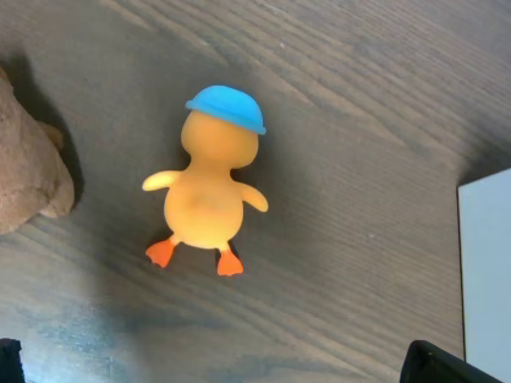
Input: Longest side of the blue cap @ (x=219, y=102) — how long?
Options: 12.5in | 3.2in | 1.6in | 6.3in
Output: 1.6in
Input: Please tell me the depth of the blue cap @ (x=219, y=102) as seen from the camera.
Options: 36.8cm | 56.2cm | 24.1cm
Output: 24.1cm
